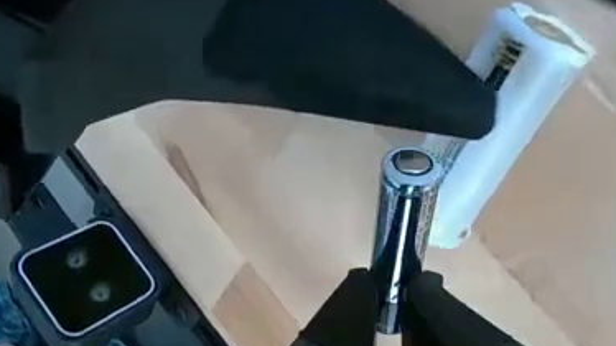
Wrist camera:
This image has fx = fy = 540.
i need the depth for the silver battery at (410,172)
0.090 m

